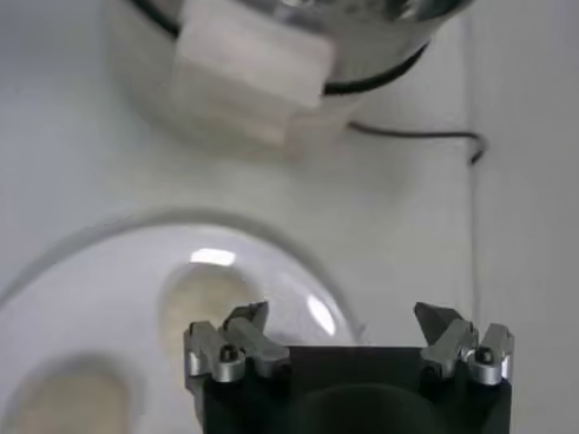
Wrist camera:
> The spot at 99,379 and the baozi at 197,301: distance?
Looks like 9.2 cm.
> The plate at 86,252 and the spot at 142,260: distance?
Looks like 4.1 cm.
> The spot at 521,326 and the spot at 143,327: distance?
Looks like 39.8 cm.
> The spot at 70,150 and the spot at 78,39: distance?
Looks like 10.9 cm.
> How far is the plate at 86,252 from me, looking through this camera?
Roughly 32.6 cm.
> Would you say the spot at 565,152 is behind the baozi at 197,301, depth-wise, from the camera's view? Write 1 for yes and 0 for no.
1
